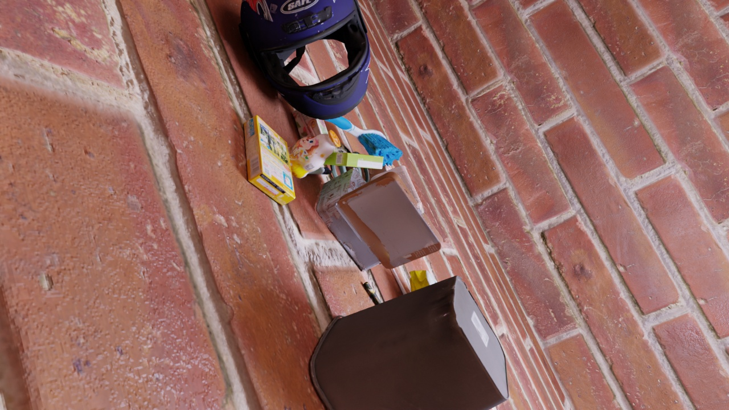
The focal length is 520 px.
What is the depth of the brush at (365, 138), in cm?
120.4
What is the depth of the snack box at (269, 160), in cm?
87.9
